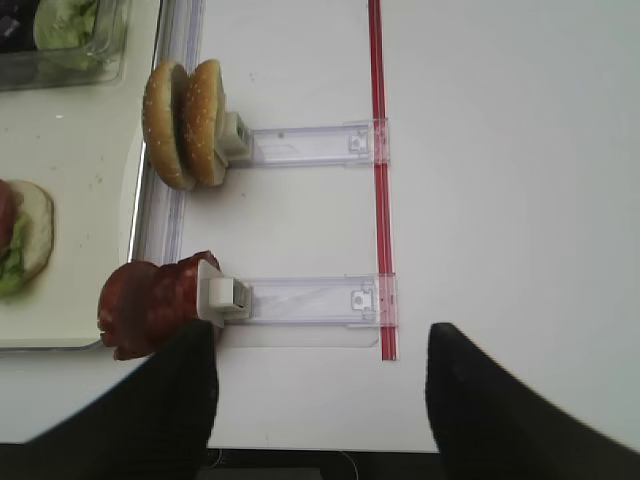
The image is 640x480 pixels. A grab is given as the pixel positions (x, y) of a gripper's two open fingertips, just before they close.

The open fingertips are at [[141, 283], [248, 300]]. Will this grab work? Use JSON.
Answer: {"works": false, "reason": "finger_hits_object"}

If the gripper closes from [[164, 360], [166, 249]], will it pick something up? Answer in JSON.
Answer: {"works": true}

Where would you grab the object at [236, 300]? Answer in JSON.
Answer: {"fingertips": [[155, 242], [191, 345]]}

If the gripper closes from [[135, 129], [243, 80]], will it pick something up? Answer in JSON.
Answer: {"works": true}

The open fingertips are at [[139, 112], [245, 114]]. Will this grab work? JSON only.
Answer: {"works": true}

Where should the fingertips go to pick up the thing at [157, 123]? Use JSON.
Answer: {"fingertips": [[128, 120], [254, 117]]}

